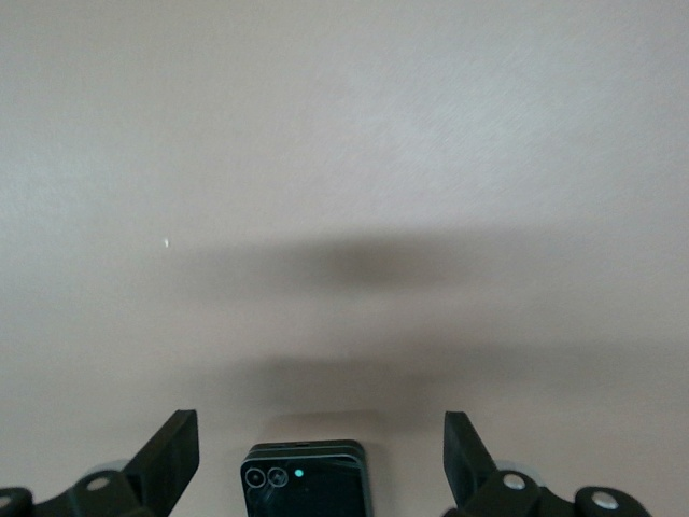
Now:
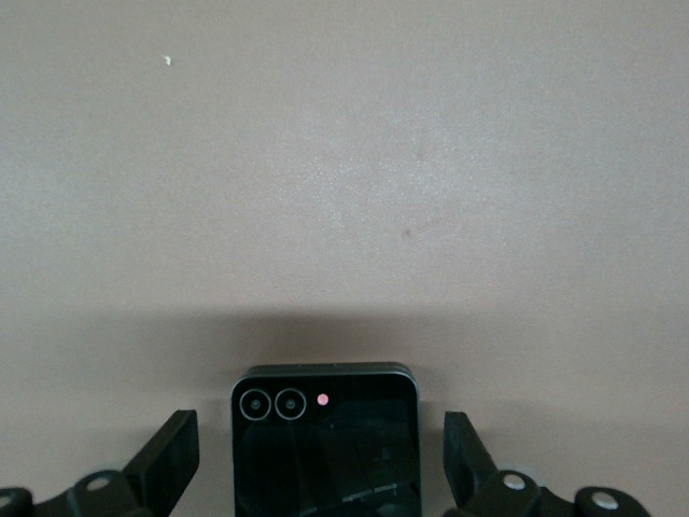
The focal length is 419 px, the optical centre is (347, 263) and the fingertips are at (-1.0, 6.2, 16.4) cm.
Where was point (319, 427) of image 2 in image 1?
[298, 491]
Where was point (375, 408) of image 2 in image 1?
[334, 478]
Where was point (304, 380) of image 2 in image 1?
[285, 461]
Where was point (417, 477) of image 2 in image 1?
out of view
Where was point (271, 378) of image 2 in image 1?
[264, 460]
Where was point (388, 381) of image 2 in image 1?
[341, 462]
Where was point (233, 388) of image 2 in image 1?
[240, 467]
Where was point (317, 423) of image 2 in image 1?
[296, 489]
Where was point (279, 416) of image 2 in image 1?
[271, 484]
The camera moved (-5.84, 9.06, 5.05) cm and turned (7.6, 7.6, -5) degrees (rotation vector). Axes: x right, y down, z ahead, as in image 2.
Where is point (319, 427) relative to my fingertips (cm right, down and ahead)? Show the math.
Match in image 1: (298, 491)
Lens distortion: small
Without the rotation = (298, 491) rotated by (-7.6, -7.6, 5) degrees = (208, 569)
Parallax in y = 569 - 427 = 142 px
Pixels from centre = 569 - 263 = 306 px
Depth = (focal length * move down - pixels from centre * move ahead) / parallax = (419 * 9.06 - 306 * 5.05) / 142 = (3796.14 - 1545.3) / 142 = 2250.84 / 142 = 15.9 cm
Right of the camera = (x - centre x) * depth / focal length = (319 - 347) * 15.9 / 419 = -1.1 cm
Down from the camera = (y - centre y) * depth / focal length = (427 - 263) * 15.9 / 419 = 6.2 cm
From the fingertips = (right, down, depth) - fingertips = (-1.1, 6.2, 15.9) - (-1.0, 6.2, 16.4) = (-0.1, 0.0, -0.5) cm
Between the fingers? yes
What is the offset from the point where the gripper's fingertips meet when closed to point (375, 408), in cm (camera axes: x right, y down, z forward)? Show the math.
Match in image 1: (334, 478)
Lens distortion: small
Without the rotation = (334, 478) rotated by (-7.6, -7.6, 5) degrees = (251, 554)
Parallax in y = 554 - 408 = 146 px
Pixels from centre = 554 - 263 = 291 px
Depth = (focal length * move down - pixels from centre * move ahead) / parallax = (419 * 9.06 - 291 * 5.05) / 146 = (3796.14 - 1469.55) / 146 = 2326.59 / 146 = 15.9 cm
Right of the camera = (x - centre x) * depth / focal length = (375 - 347) * 15.9 / 419 = 1.1 cm
Down from the camera = (y - centre y) * depth / focal length = (408 - 263) * 15.9 / 419 = 5.5 cm
From the fingertips = (right, down, depth) - fingertips = (1.1, 5.5, 15.9) - (-1.0, 6.2, 16.4) = (2.1, -0.7, -0.5) cm
Between the fingers? maybe
